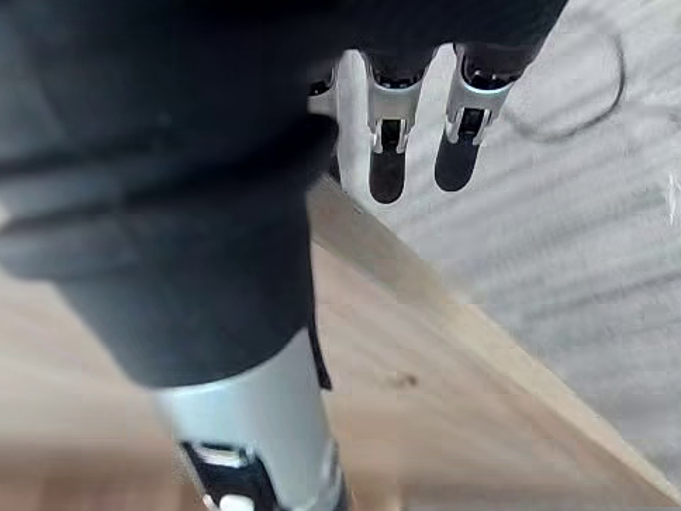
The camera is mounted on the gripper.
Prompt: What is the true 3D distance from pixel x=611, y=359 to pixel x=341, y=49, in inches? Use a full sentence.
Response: Pixel x=611, y=359 and pixel x=341, y=49 are 29.2 in apart.

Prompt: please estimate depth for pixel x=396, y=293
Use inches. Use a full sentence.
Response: In camera coordinates, pixel x=396, y=293 has a depth of 5.2 in.

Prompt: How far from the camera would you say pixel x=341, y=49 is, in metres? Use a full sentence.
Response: The range from the camera to pixel x=341, y=49 is 0.067 m.

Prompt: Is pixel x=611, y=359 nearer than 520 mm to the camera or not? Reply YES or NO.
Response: NO.

